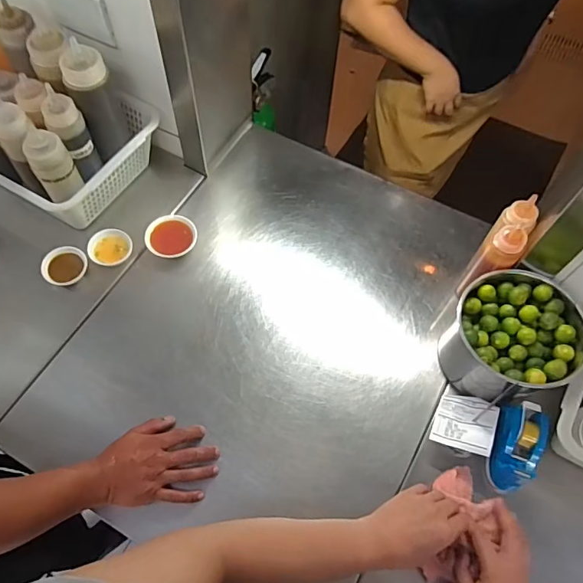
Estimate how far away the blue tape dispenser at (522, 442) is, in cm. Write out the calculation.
Edge pixels: (524, 402), (504, 493)
Real size ≈ 12.6 cm
Apparent size = √((524 - 504)² + (493 - 402)²) = 93 px
Focal length ≈ 450 px
Depth = focal length × real size / apparent size = 450 × 12.6 / 93 = 61.0 cm
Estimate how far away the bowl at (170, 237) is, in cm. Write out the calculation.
Edge pixels: (144, 237), (197, 237)
Real size ≈ 9.2 cm
Apparent size = 197 - 144 = 53 px
Depth = focal length × real size / apparent size = 450 × 9.2 / 53 = 78.1 cm
